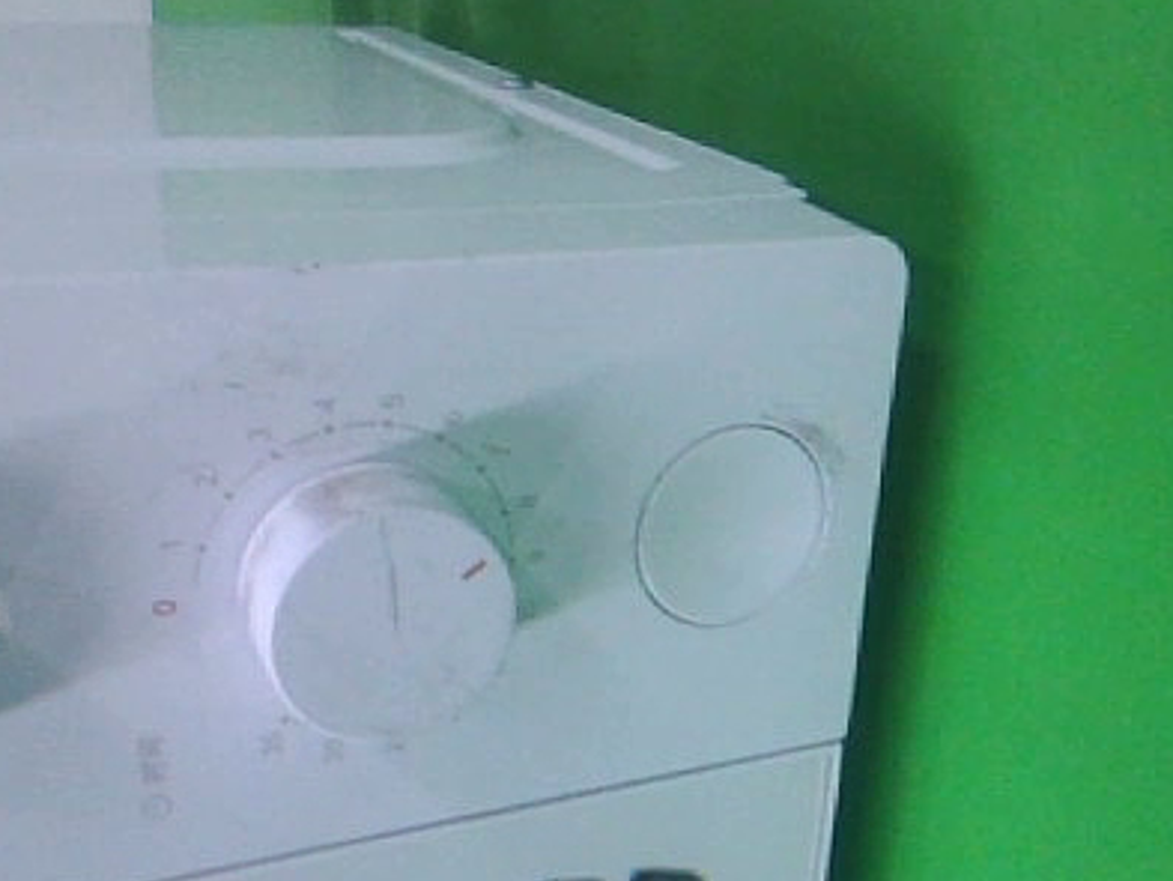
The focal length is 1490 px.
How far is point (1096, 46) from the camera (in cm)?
21.4
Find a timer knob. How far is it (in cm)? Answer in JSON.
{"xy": [380, 592], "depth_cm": 20.5}
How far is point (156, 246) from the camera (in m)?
0.202
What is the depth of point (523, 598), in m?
0.233
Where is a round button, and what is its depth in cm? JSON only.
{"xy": [732, 521], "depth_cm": 24.2}
